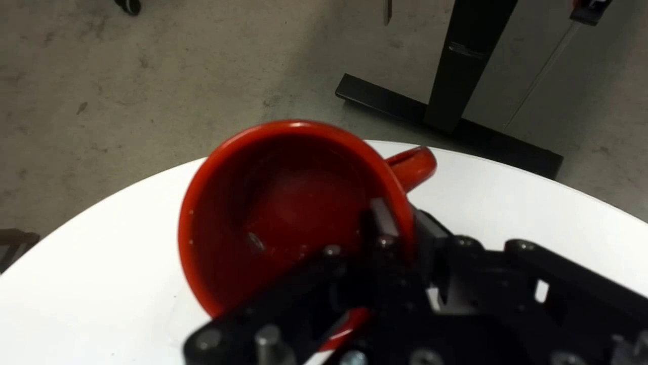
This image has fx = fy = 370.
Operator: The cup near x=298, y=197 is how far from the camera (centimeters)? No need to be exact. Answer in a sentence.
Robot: The cup near x=298, y=197 appears at a camera distance of 20 cm.
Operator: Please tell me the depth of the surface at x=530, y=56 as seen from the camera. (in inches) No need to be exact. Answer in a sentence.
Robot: The depth of the surface at x=530, y=56 is 43 in.
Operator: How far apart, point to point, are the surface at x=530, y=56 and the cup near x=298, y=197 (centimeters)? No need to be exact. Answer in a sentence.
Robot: The vector from the surface at x=530, y=56 to the cup near x=298, y=197 has a length of 116 cm.
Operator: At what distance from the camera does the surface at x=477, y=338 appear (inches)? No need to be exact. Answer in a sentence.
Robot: The surface at x=477, y=338 is at a depth of 3 in.
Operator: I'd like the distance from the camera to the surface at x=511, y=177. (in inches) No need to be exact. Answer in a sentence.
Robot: Relative to the camera, the surface at x=511, y=177 sits at a depth of 12 in.
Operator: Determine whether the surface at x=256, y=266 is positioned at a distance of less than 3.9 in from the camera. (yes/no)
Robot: no
